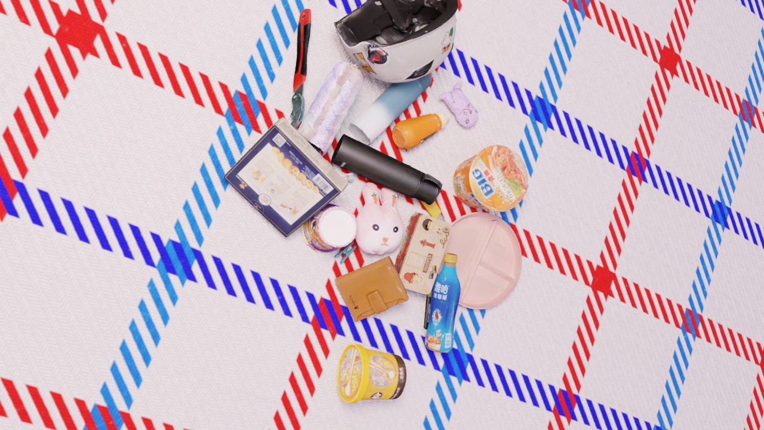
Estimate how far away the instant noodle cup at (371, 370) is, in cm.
115.8
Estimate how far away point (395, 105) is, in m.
1.186
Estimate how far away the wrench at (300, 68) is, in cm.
116.3
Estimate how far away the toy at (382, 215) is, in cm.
120.7
